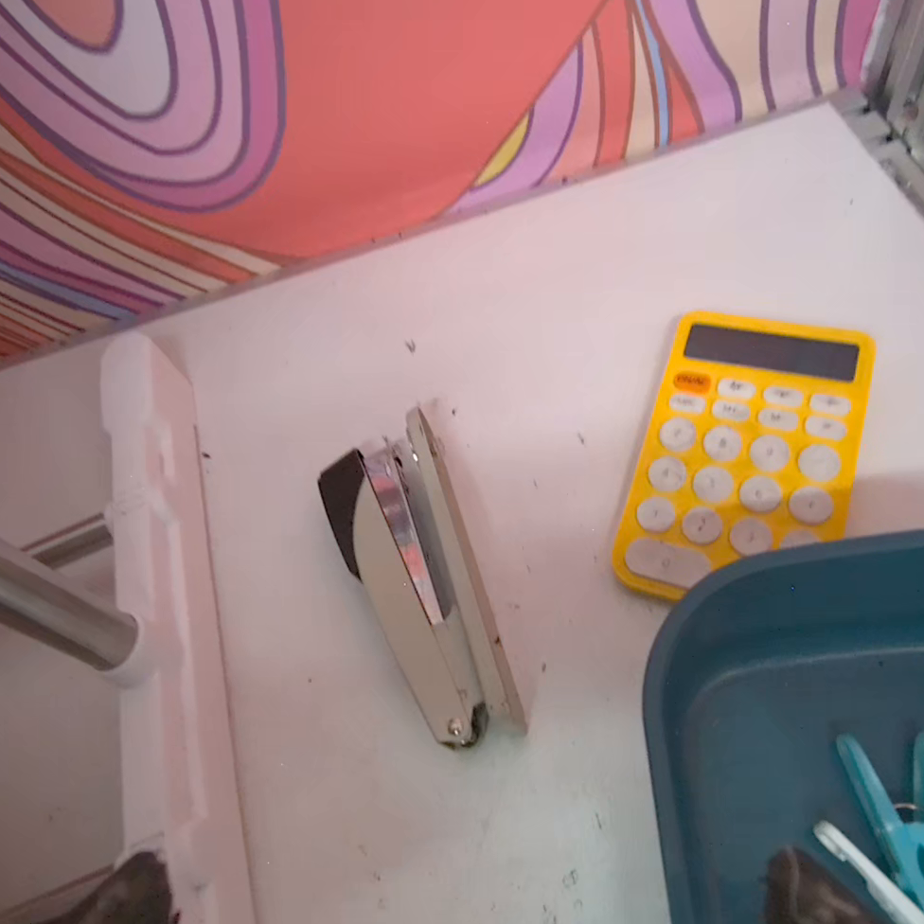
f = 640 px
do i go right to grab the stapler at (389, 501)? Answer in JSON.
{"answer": false}
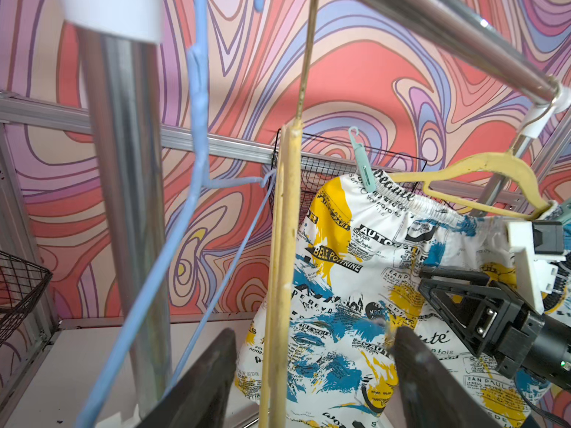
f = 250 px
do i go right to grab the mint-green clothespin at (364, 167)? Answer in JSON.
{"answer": true}
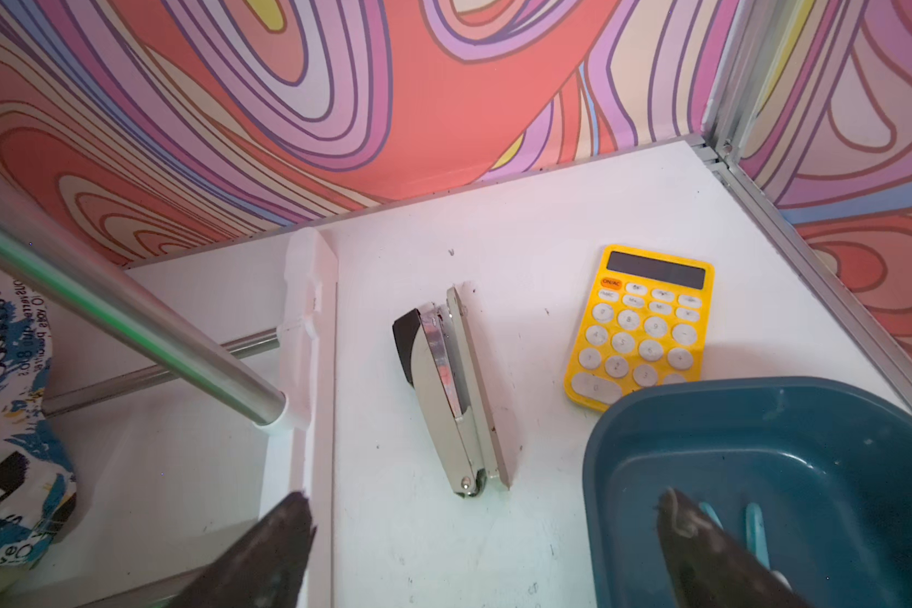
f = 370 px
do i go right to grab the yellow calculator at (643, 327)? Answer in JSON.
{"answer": true}
